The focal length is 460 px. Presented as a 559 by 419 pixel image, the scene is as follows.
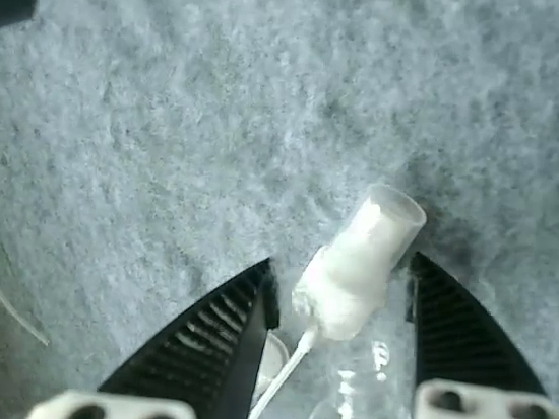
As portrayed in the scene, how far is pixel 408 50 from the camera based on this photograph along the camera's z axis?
114 mm

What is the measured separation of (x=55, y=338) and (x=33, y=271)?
0.044m

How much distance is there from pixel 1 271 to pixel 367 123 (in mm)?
282

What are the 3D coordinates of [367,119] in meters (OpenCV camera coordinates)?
(0.024, -0.025, 0.126)

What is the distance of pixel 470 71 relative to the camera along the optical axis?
0.107 m

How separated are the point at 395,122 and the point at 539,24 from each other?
3.9 cm

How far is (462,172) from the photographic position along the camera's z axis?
11.5 cm

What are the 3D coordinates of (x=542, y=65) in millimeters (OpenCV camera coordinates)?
(58, -32, 99)

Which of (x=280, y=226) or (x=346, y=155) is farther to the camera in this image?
(x=280, y=226)

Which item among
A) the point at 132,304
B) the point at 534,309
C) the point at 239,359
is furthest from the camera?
the point at 132,304

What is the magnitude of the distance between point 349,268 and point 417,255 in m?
0.020

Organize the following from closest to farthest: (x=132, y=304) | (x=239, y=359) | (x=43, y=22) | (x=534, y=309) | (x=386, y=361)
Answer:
1. (x=239, y=359)
2. (x=534, y=309)
3. (x=386, y=361)
4. (x=43, y=22)
5. (x=132, y=304)

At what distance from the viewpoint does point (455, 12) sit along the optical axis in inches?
4.15

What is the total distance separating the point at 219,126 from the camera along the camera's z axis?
15.9 cm

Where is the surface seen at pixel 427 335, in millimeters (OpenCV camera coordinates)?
(30, 26, 93)

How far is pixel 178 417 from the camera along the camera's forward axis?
7.4 centimetres

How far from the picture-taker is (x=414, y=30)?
11.2 centimetres

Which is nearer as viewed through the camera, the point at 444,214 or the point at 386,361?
the point at 444,214

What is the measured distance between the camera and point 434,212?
123 mm

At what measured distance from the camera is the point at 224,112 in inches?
6.11

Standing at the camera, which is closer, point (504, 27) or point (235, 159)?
point (504, 27)

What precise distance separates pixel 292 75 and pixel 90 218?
13.7 centimetres

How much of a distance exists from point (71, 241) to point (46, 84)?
79 mm
